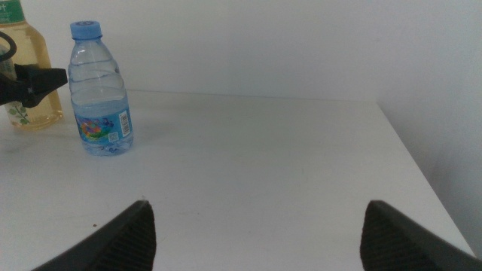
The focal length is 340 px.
Question: Give the straight-line distance between the bottle at (96, 82) and the tool tip.
Answer: 342 millimetres

